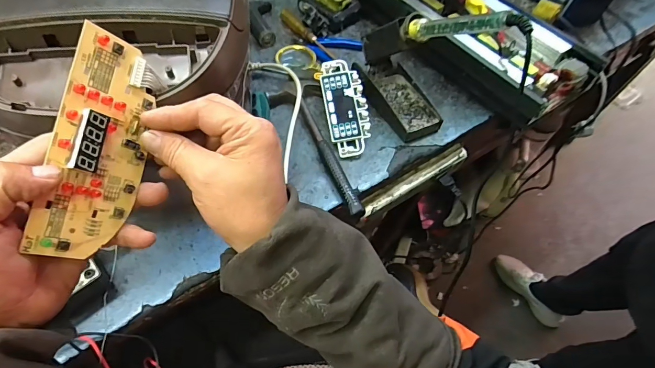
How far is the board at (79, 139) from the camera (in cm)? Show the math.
Edge pixels: (127, 42), (66, 258)
Real size: about 15.5 cm
Apparent size = sqrt((127 - 66)^2 + (258 - 42)^2) = 224 px
Focal length: about 370 px
Distance from the camera = focal length * real size / apparent size = 370 * 15.5 / 224 = 25.6 cm
